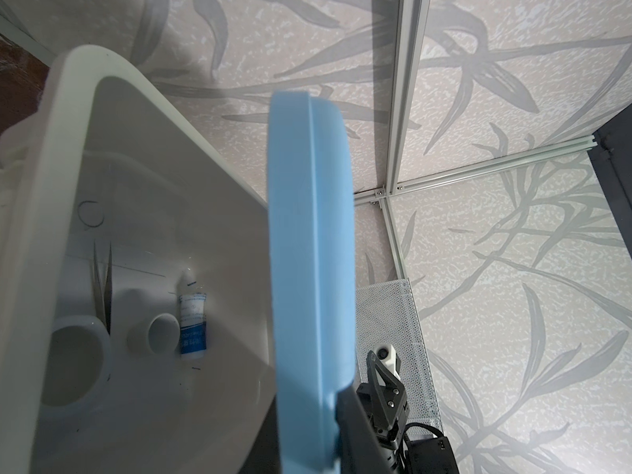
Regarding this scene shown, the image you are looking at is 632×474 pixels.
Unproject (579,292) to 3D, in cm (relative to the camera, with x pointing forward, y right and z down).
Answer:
(70.4, 70.0, 13.8)

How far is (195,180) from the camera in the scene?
245mm

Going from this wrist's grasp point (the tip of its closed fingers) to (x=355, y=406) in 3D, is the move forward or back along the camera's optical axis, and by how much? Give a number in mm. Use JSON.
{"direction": "back", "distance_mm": 19}

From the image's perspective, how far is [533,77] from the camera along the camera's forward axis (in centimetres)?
48.6

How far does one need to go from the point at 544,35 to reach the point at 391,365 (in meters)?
0.529

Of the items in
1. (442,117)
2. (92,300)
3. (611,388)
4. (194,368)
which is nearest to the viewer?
(92,300)

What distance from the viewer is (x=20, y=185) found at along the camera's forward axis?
9.7 cm

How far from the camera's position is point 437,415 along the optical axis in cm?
68.3

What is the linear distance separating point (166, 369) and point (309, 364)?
1.197 ft

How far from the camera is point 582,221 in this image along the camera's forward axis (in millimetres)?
731

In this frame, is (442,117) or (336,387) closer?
(336,387)

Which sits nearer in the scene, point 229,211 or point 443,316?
point 229,211

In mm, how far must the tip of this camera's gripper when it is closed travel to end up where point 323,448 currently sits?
33

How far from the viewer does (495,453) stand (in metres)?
0.684

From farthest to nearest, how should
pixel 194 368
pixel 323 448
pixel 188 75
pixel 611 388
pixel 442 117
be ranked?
pixel 611 388, pixel 442 117, pixel 194 368, pixel 188 75, pixel 323 448

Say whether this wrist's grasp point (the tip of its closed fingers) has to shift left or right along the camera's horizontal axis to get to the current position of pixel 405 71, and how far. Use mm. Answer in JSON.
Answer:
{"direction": "right", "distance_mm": 126}

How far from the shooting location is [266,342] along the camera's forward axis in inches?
14.78

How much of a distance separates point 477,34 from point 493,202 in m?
0.536

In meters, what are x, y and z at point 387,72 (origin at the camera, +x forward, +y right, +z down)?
(0.420, 0.114, -0.244)

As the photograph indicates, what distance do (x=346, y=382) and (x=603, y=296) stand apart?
97.4 cm

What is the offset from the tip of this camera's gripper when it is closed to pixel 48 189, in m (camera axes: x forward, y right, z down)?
(0.006, -0.100, -0.068)

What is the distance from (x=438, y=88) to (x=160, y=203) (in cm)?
47.9

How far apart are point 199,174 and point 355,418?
0.740ft

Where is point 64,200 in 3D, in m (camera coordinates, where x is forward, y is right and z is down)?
(0.105, -0.099, -0.013)

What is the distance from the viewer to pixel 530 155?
773mm

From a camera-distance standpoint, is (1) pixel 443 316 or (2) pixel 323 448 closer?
(2) pixel 323 448

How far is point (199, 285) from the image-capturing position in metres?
0.404
